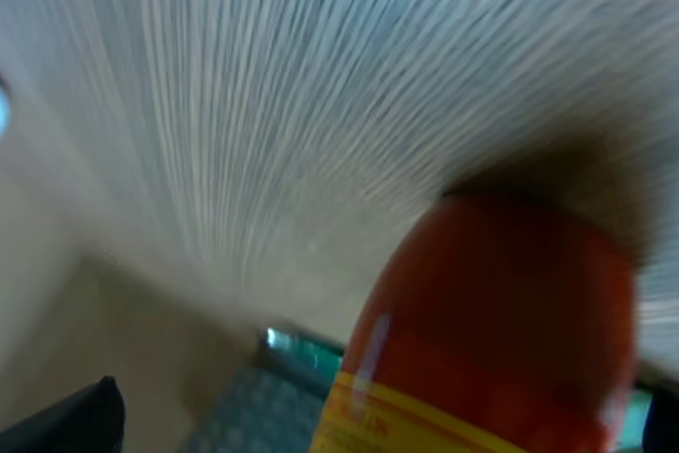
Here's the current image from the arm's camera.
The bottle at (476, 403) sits 2cm from the gripper's fingertips.
